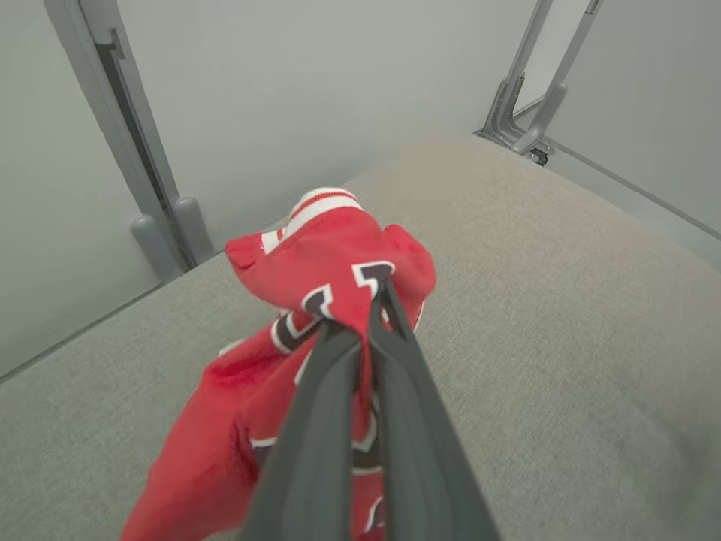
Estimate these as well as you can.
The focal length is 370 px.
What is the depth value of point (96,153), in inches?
Somewhere near 18.7 inches.

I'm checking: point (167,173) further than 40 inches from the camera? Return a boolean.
false

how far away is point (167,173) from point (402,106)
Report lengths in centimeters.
53.9 centimeters

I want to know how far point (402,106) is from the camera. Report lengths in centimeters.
Estimated at 84.3 centimeters.

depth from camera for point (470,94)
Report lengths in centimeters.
Maybe 100.1 centimeters.

